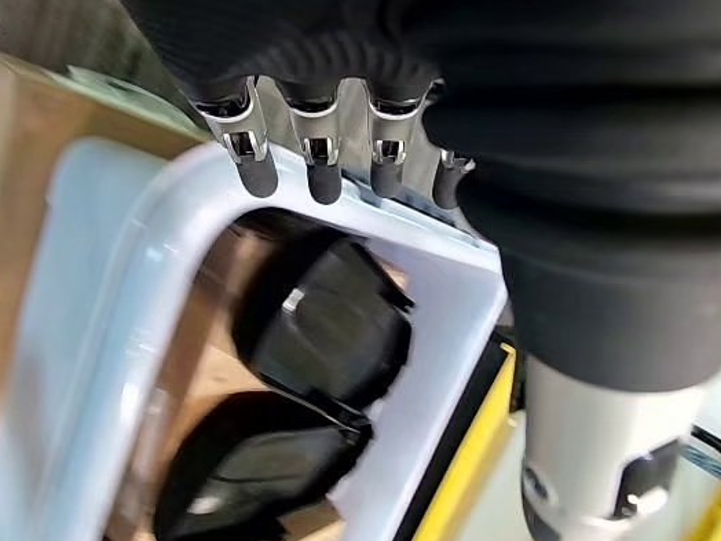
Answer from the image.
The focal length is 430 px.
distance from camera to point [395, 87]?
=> approximately 12.6 centimetres
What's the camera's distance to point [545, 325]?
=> approximately 6.5 centimetres
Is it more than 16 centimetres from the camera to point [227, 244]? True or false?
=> true
